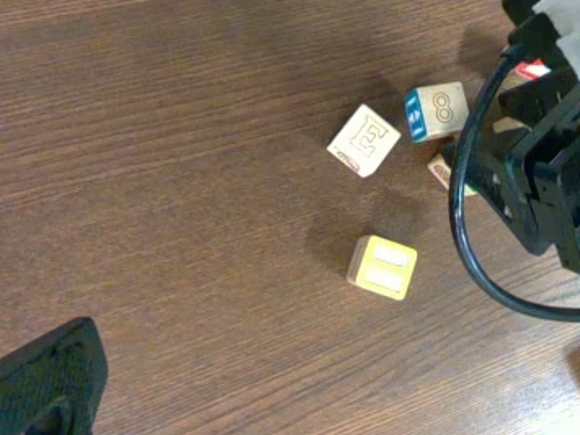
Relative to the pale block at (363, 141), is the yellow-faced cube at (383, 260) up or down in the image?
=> down
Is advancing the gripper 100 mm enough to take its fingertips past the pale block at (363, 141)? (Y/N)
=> N.
